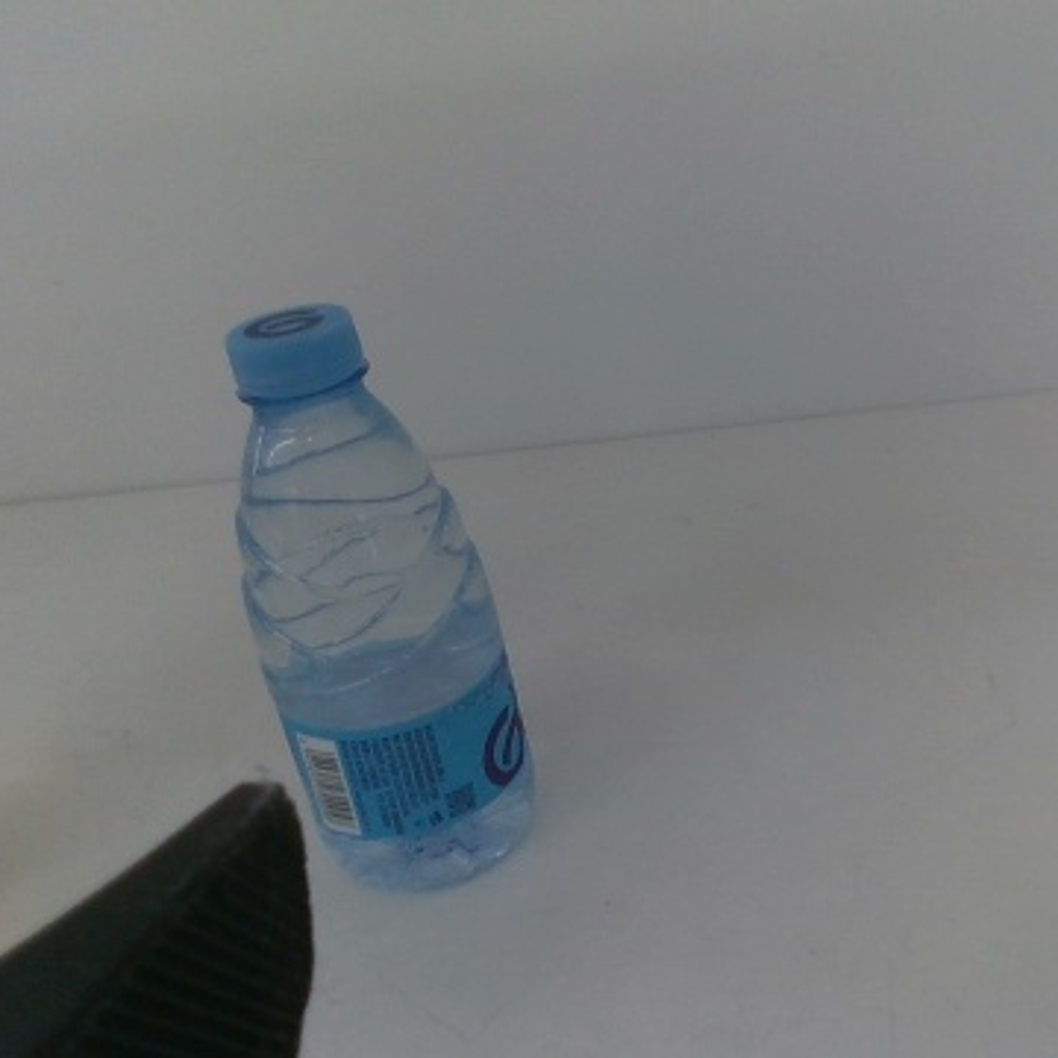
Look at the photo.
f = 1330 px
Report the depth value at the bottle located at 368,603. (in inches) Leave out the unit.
13.4
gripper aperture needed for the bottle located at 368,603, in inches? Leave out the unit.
2.4
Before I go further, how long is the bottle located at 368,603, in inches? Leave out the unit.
6.5
